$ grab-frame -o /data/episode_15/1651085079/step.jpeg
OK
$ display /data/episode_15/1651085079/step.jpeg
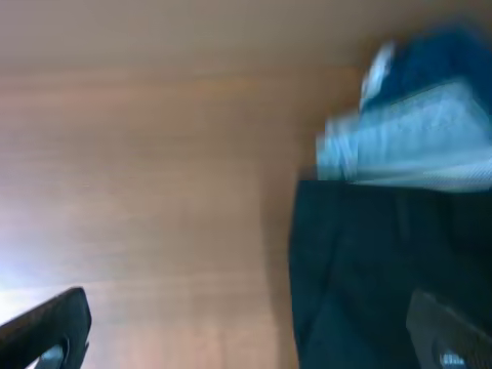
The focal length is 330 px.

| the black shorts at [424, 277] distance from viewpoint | 0.276 m |
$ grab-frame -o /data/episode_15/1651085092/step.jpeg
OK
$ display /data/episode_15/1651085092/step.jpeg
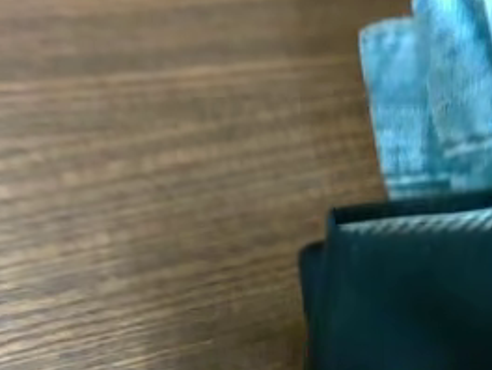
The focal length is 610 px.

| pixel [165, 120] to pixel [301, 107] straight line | 0.035 m |
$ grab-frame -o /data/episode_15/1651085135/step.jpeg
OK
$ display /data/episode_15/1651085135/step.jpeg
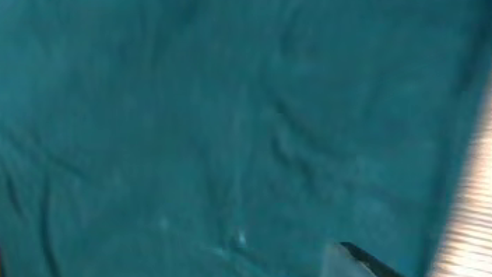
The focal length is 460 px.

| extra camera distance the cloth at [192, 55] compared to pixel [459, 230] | 0.036 m |
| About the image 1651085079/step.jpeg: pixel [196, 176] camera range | 0.345 m |
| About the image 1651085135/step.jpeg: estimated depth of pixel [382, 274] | 0.081 m |
